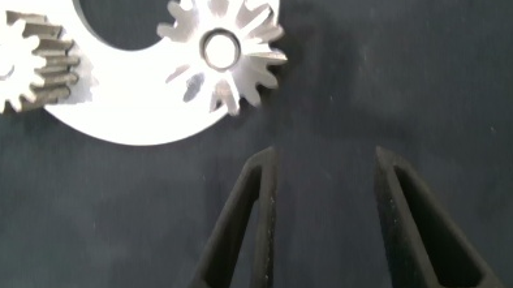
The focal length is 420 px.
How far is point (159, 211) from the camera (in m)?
0.223
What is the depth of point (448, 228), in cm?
8.7
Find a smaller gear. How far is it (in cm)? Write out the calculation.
Position in the image: (13, 64)
Edge pixels: (9, 104), (15, 13)
Apparent size = sqrt((15 - 9)**2 + (104 - 13)**2) = 91 px
Physical size ~ 3.7 cm
Depth = focal length * physical size / apparent size = 420 * 3.7 / 91 = 17.1 cm
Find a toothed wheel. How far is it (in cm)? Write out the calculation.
Position in the image: (221, 31)
Edge pixels: (164, 23), (272, 74)
Apparent size = sqrt((272 - 164)**2 + (74 - 23)**2) = 119 px
Physical size ~ 4.5 cm
Depth = focal length * physical size / apparent size = 420 * 4.5 / 119 = 15.9 cm
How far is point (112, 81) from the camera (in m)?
0.196
